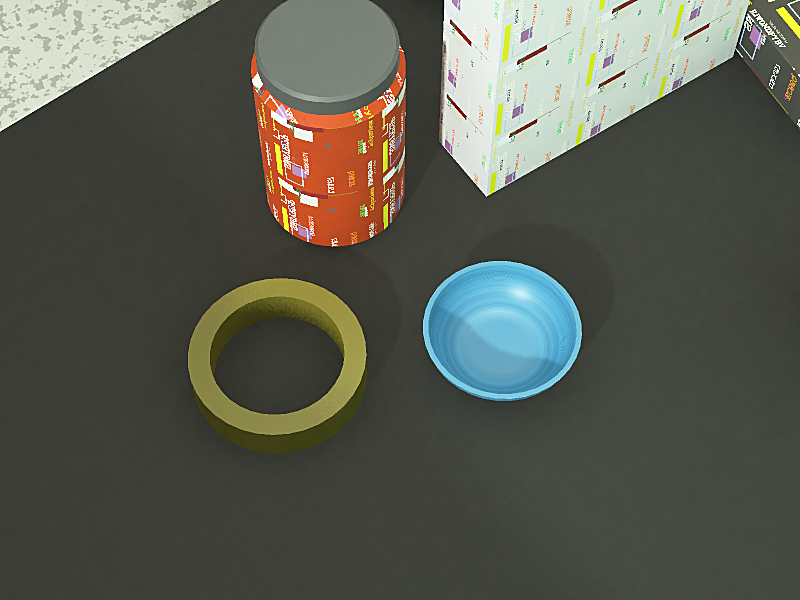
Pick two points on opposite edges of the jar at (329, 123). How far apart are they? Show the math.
Real size ~ 8.2 cm
Opposite edges: (258, 123), (404, 123)
Size in the image = 404 - 258 = 146 px
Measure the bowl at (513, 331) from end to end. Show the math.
Real size ~ 9.0 cm
Opposite edges: (423, 331), (581, 331)
Size in the image = 581 - 423 = 158 px
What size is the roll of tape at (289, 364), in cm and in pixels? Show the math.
Real size ~ 9.9 cm
Opposite edges: (189, 372), (366, 359)
Size in the image = sqrt((366 - 189)**2 + (372 - 359)**2) = 177 px
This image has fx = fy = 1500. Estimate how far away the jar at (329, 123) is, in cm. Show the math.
Depth = focal length * real size / size in the image = 1500 * 8.2 / 146 = 84.2 cm
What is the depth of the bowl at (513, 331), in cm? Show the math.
Depth = focal length * real size / size in the image = 1500 * 9.0 / 158 = 85.4 cm
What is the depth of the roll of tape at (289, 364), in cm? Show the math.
Depth = focal length * real size / size in the image = 1500 * 9.9 / 177 = 83.9 cm
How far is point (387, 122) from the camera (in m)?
0.82
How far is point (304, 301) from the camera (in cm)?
86.3
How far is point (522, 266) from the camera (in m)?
0.87
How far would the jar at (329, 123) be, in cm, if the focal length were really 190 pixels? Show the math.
Depth = focal length * real size / size in the image = 190 * 8.2 / 146 = 10.7 cm
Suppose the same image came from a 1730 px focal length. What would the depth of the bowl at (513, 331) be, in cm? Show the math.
Depth = focal length * real size / size in the image = 1730 * 9.0 / 158 = 98.5 cm
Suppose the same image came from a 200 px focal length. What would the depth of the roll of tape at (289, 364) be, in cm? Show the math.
Depth = focal length * real size / size in the image = 200 * 9.9 / 177 = 11.2 cm
